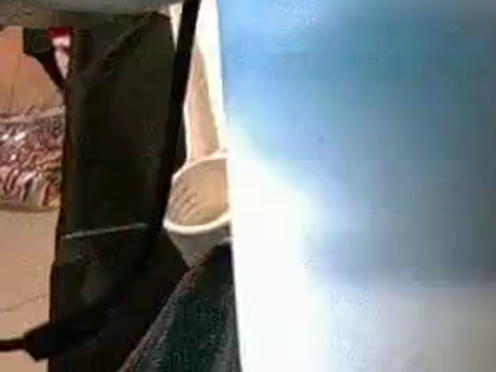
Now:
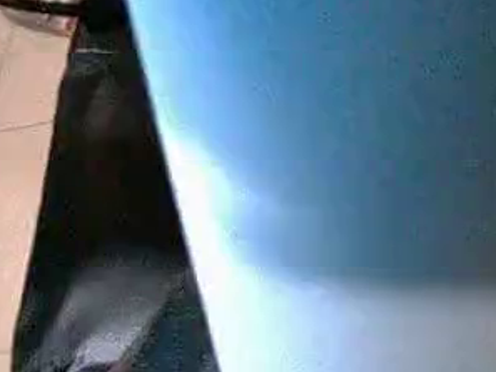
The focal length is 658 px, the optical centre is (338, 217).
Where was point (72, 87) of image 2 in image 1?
[63, 271]
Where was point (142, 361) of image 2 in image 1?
on the gripper
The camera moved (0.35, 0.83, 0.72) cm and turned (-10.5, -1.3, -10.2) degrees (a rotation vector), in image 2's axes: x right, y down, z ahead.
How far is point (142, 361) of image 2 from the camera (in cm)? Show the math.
In image 1: it moves with the camera, so can't triangulate
Depth ≈ 7.6 cm
